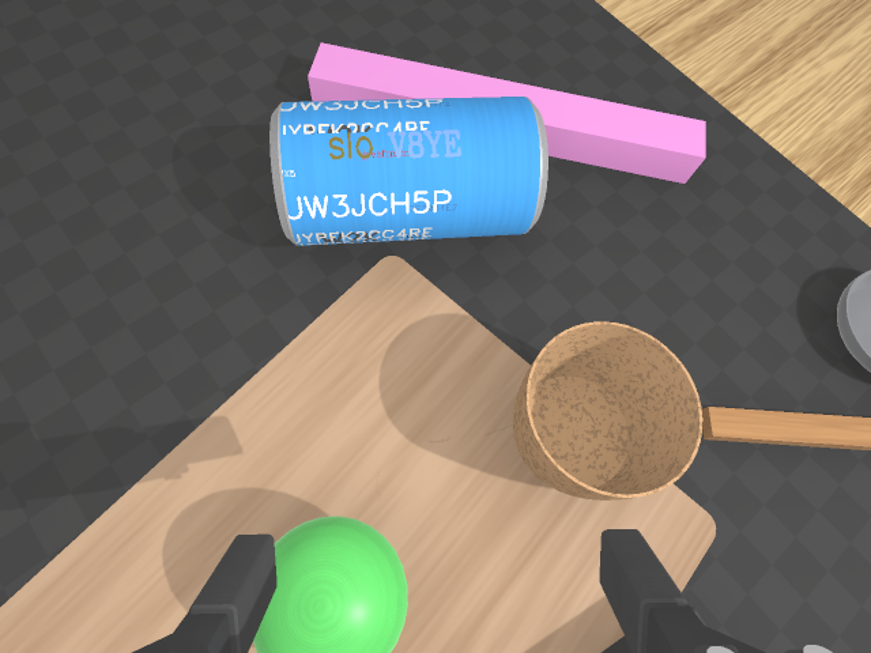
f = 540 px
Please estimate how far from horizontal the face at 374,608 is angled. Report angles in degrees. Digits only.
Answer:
37
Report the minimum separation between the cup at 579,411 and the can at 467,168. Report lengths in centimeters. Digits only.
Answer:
6.3
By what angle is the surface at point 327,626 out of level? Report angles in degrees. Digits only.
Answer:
11
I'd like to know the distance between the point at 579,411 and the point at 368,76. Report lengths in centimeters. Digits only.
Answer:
21.3
